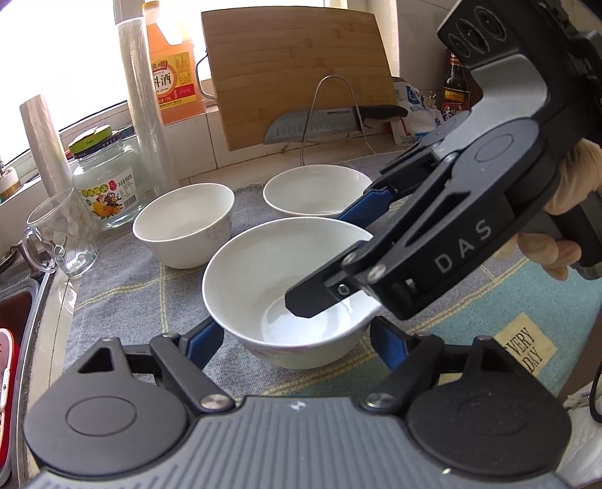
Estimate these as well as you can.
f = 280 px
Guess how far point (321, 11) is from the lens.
374 mm
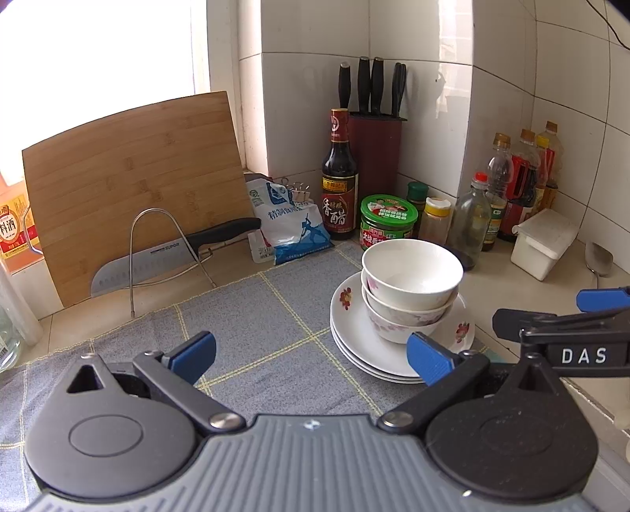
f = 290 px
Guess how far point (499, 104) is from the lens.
437 mm
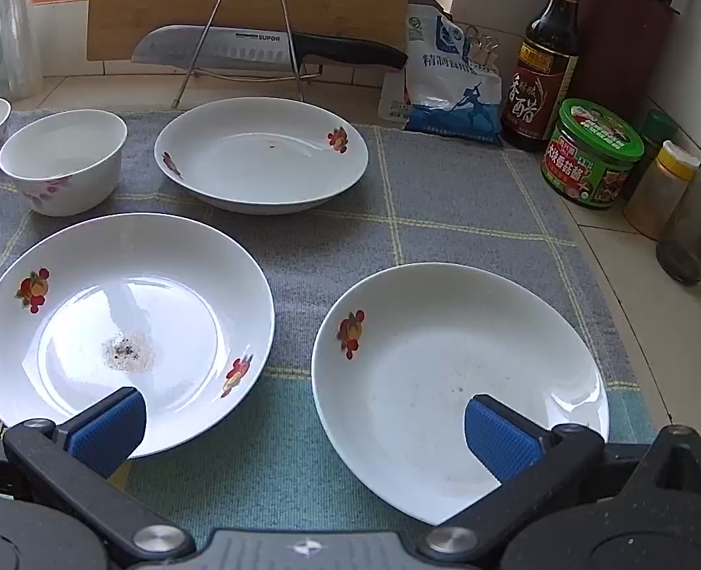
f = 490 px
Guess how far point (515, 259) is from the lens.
399 mm
